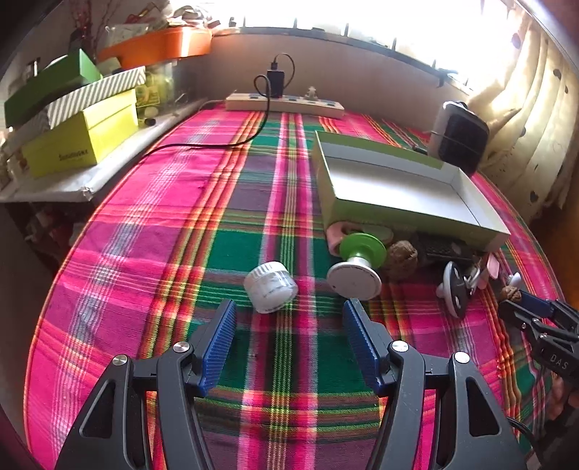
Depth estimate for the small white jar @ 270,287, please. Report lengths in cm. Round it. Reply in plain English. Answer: About 11cm.
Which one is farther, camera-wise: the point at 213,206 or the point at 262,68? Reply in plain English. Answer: The point at 262,68 is more distant.
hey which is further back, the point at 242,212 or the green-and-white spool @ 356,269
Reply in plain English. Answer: That would be the point at 242,212.
